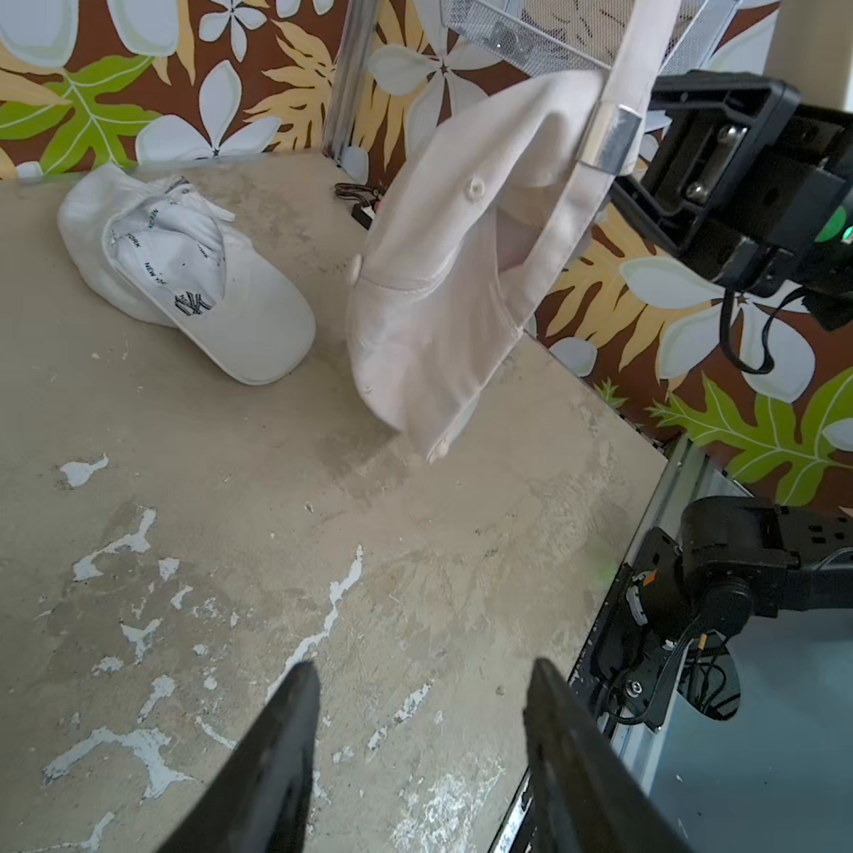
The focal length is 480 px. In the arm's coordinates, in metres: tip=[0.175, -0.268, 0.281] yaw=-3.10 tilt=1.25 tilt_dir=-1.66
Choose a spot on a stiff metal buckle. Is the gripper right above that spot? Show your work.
Stiff metal buckle: pixel (605, 141)
Spot straight below the gripper: (255, 828)
Offset right in the picture: about 0.051 m
Offset up in the picture: about 0.173 m
Picture right, in the arm's axes = (cos(yaw), sin(yaw)) = (cos(-3.10), sin(-3.10)) = (-0.999, -0.042)
Picture up, in the arm's axes = (-sin(yaw), cos(yaw)) = (0.042, -0.999)
Move = offset right * picture right + offset up * picture up = 0.051 * (-0.999, -0.042) + 0.173 * (0.042, -0.999) = (-0.044, -0.175) m
New position = tip + move = (0.175, -0.268) + (-0.044, -0.175) = (0.131, -0.443) m
Length of the move = sqrt((-0.044)^2 + (-0.175)^2) = 0.180 m
Lined up (within 0.02 m)? 0.180 >= 0.02, so no
